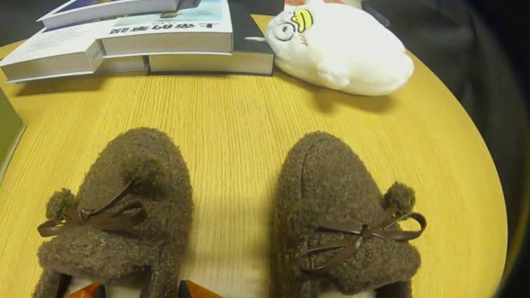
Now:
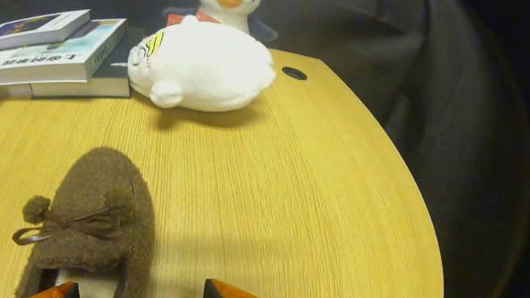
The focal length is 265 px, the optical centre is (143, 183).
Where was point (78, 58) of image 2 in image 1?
[219, 27]
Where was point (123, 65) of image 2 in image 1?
[259, 39]
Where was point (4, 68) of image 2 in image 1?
[115, 36]
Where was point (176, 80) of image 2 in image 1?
[341, 60]
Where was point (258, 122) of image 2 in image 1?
[396, 110]
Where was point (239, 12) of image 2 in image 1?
out of view
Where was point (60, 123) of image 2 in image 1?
[207, 102]
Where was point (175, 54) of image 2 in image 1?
[331, 33]
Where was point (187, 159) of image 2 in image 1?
[363, 148]
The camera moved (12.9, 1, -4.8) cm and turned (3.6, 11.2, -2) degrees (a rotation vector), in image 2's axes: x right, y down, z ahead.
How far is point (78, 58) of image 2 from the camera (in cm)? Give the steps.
Match in image 1: (219, 27)
Lens distortion: too large to triangulate
Depth ≈ 32.3 cm
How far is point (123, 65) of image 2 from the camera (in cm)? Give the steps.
Match in image 1: (259, 39)
Lens distortion: too large to triangulate
Depth ≈ 36.2 cm
